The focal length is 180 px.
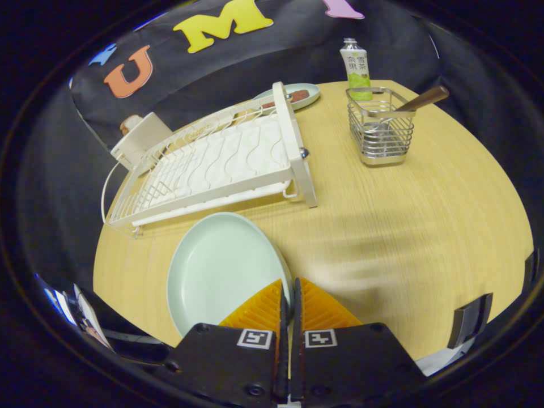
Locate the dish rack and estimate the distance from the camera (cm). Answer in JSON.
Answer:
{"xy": [220, 164], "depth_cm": 33.9}

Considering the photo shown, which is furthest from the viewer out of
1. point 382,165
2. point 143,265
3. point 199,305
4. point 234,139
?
point 234,139

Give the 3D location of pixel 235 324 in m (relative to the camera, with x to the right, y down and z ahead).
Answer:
(-0.022, 0.073, 0.075)

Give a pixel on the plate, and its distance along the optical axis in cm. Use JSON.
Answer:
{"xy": [220, 266], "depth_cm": 19.6}

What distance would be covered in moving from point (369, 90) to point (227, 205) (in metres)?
0.293

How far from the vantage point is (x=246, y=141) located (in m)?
0.350

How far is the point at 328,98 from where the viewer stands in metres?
0.402

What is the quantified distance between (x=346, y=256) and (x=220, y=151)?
328 millimetres

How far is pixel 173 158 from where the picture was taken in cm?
44.8

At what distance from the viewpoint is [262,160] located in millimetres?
297

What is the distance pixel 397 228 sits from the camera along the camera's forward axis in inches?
6.73

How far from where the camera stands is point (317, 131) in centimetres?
32.1

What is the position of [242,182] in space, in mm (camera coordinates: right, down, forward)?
(-33, -27, 198)

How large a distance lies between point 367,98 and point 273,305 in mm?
465

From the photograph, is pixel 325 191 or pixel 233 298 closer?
pixel 233 298

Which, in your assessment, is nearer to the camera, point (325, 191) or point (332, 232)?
point (332, 232)

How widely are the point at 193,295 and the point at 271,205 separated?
0.573 feet

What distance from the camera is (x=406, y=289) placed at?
0.125m

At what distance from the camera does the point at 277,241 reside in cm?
21.0
